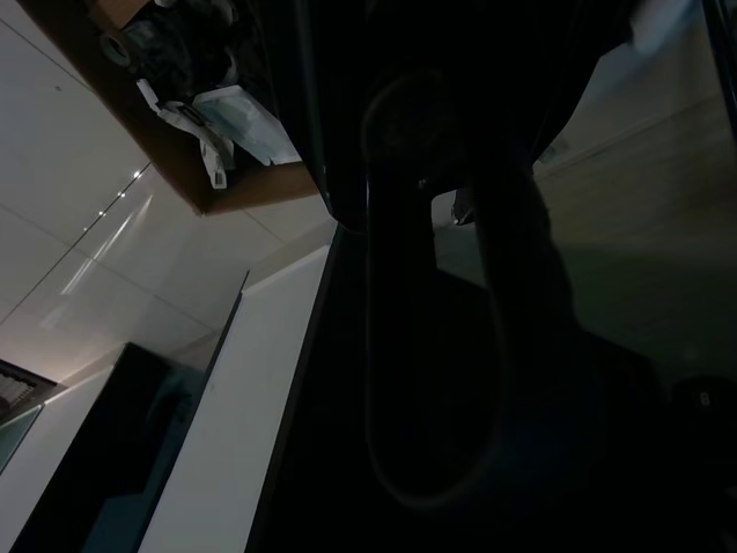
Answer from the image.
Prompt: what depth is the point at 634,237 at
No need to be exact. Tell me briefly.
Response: It's about 0.91 metres away.

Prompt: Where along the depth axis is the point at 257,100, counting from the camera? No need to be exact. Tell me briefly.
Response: The camera is 0.66 metres from the point at 257,100.

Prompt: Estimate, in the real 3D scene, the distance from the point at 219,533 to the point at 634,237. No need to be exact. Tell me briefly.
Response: About 0.91 metres, straight-line.

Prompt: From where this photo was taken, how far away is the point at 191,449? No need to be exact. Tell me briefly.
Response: The point at 191,449 sits about 0.84 metres away.

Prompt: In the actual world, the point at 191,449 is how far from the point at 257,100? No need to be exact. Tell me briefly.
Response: It comes to 0.63 metres.

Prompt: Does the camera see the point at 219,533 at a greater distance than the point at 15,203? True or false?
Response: false

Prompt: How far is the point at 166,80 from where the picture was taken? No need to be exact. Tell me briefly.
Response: That's 0.62 metres.

